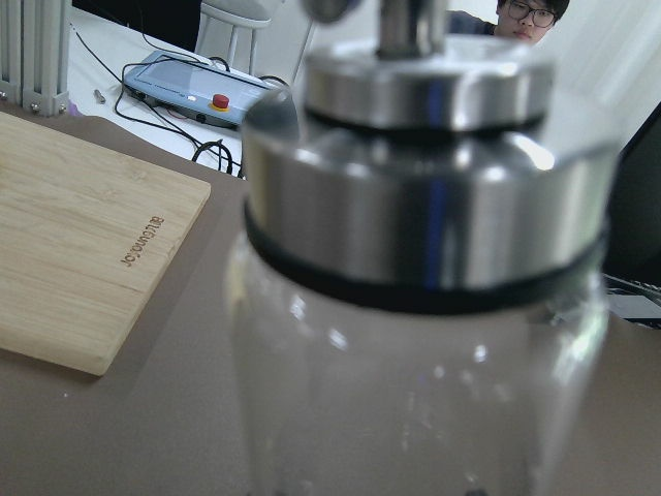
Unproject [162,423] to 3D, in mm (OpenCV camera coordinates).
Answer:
(-101, 106, 287)

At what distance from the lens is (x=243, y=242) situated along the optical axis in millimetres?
446

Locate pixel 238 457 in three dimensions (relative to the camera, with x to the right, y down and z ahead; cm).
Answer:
(-5.6, 12.6, 28.6)

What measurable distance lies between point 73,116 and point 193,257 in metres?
0.238

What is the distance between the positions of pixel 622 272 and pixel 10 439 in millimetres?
673

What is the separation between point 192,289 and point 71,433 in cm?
14.1

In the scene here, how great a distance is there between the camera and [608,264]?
2.026 ft

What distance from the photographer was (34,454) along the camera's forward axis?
24.8 cm

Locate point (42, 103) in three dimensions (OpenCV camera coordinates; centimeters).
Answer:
(-29.5, -14.6, 48.7)

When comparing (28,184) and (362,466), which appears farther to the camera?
(28,184)

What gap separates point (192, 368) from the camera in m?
0.324

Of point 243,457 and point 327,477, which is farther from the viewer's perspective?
point 243,457

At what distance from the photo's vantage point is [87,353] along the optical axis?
0.287 m

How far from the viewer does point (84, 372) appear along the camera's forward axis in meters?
0.294

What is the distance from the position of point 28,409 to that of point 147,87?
2.288ft

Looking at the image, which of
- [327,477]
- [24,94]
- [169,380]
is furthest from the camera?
[24,94]

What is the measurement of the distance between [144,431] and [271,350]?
90mm

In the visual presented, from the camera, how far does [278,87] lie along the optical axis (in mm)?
1083

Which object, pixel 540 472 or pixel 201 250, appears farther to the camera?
pixel 201 250

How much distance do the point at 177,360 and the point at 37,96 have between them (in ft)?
1.115

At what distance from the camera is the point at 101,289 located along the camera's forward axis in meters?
0.328

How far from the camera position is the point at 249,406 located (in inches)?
12.46

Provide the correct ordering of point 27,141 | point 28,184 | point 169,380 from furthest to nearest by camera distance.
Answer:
point 27,141
point 28,184
point 169,380
